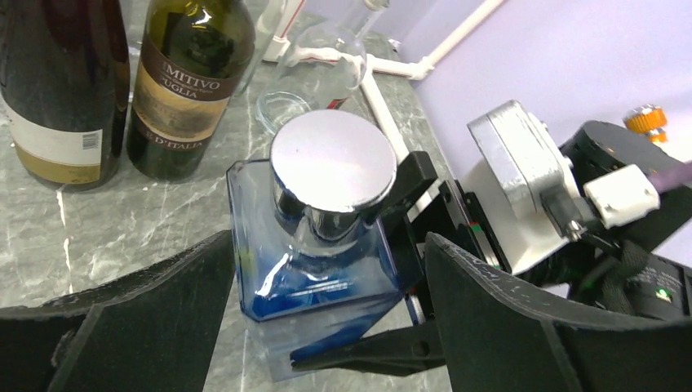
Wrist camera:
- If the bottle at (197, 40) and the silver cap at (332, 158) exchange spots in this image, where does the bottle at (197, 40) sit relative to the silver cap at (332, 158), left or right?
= right
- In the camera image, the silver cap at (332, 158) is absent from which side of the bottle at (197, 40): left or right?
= left
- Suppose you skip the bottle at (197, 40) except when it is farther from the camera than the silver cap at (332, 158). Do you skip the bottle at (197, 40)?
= no
